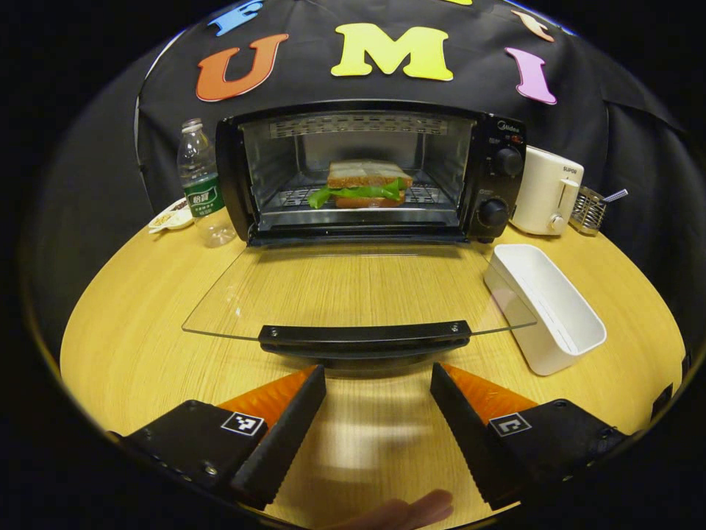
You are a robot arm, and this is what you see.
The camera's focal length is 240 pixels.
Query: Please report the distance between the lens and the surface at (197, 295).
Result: 23.5 cm
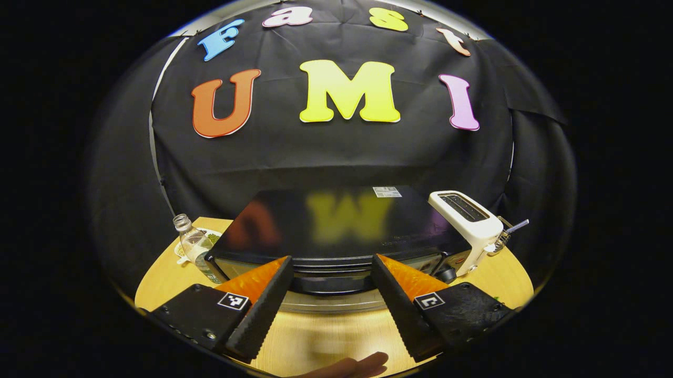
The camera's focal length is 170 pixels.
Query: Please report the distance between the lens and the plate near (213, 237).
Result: 39.7 cm
